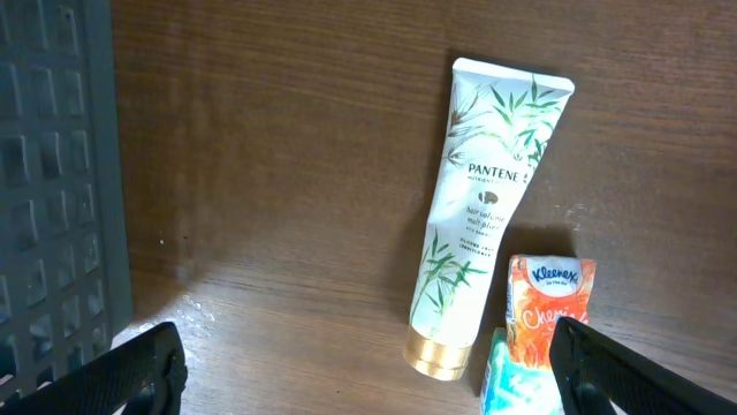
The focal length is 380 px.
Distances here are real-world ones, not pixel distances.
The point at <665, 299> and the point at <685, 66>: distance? about 16.2 cm
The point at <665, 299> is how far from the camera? about 27.3 cm
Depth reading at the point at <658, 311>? about 27.6 cm
